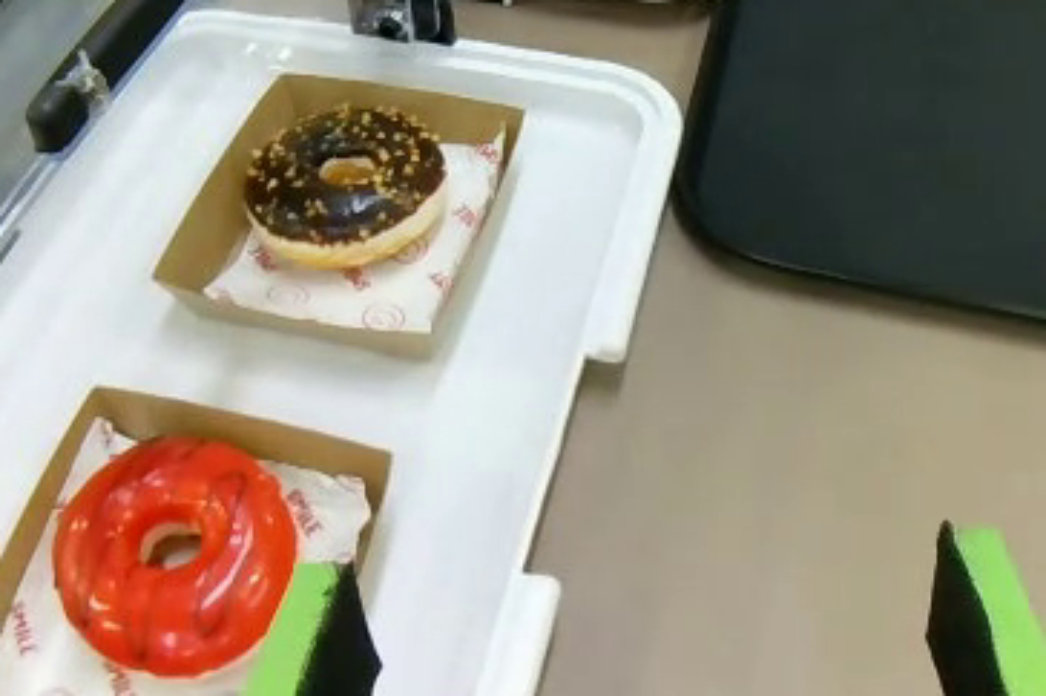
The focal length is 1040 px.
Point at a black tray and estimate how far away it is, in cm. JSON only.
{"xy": [918, 104], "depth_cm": 55.4}
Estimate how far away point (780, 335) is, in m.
0.450
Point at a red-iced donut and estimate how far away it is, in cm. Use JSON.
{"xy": [188, 616], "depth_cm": 31.7}
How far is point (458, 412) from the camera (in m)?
0.416
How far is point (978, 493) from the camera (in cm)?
39.6
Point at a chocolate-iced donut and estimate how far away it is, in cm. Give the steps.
Location: (349, 185)
Edge pixels: (245, 188), (443, 188)
Size in pixels = 443 - 245 = 198 px
True size ≈ 9.0 cm
Depth = focal length × true size / size in pixels = 1040 × 9.0 / 198 = 47.3 cm
